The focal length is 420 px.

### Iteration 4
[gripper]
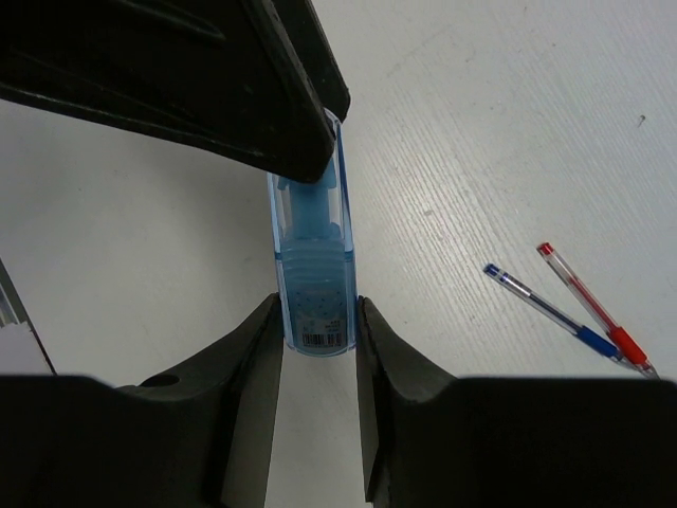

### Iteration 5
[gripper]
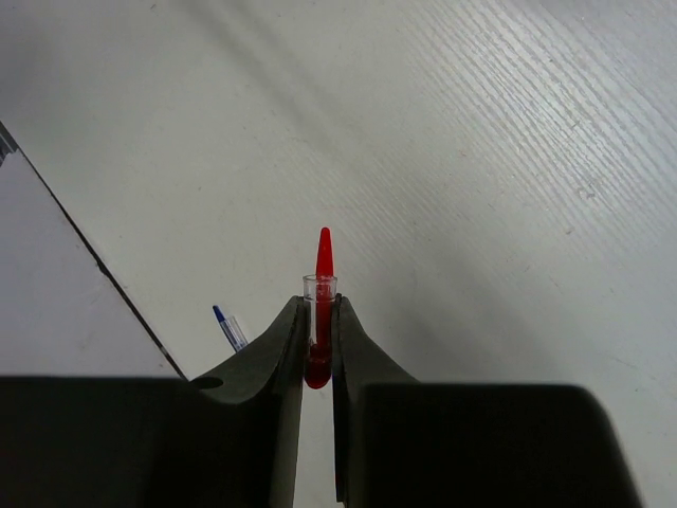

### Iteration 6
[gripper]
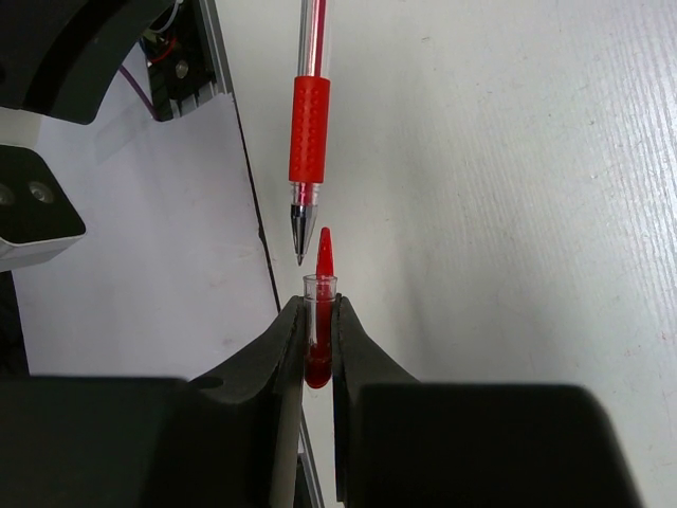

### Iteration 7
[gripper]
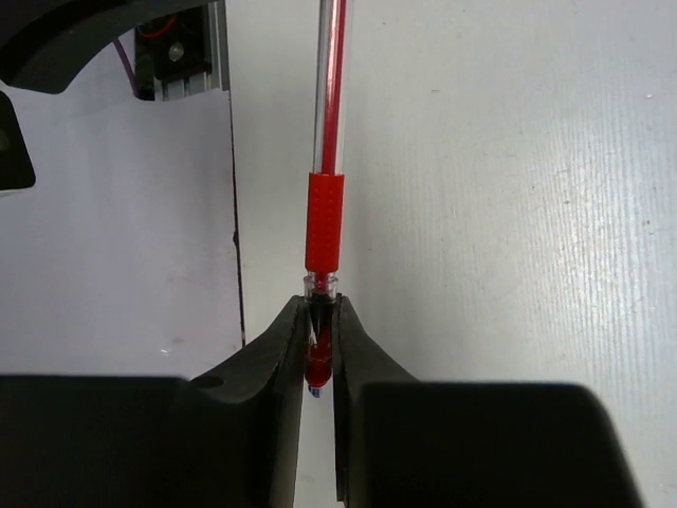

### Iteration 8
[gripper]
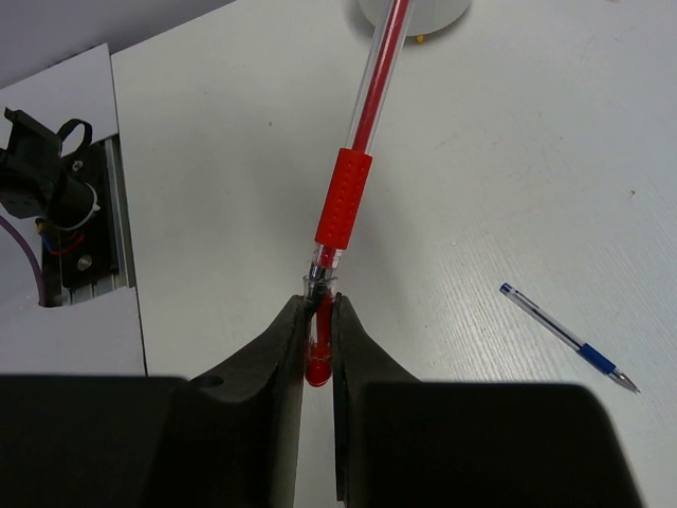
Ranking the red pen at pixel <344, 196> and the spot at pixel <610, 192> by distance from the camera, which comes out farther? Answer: the spot at pixel <610, 192>
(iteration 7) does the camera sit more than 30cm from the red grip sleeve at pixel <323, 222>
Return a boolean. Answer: False
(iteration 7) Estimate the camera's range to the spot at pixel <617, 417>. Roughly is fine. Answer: Depth: 30cm.
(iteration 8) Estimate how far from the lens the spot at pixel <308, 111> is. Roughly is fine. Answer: The spot at pixel <308, 111> sits about 52cm away.
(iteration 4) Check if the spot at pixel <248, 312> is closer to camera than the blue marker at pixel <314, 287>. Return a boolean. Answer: False
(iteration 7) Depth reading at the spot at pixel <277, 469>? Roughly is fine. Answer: About 7cm.
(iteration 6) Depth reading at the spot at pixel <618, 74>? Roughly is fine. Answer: 26cm, roughly.
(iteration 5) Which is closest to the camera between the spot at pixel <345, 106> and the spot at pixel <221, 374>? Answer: The spot at pixel <221, 374>, I think.
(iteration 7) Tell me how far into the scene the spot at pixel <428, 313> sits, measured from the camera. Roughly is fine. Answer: It's about 35cm away.
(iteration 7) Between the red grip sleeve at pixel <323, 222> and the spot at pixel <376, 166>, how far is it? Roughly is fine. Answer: Looks like 26cm.
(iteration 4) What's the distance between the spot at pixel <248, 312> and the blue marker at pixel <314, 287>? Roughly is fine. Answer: Estimated: 23cm.
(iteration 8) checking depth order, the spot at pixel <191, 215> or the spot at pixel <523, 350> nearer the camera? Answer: The spot at pixel <523, 350>, by the look of it.
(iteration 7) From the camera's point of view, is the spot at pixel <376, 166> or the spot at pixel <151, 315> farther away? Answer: The spot at pixel <151, 315>, by depth.
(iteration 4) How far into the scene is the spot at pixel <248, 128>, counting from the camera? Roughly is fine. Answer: About 9cm.
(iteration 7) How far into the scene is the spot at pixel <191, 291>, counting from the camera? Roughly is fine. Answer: The camera is 43cm from the spot at pixel <191, 291>.
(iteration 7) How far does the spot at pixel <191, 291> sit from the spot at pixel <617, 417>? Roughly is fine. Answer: Estimated: 39cm.
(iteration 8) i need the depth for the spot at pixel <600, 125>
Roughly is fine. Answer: That's 43cm.
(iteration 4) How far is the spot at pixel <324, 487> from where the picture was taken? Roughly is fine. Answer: I'd say 34cm.
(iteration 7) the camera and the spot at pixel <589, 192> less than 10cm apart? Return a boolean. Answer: False
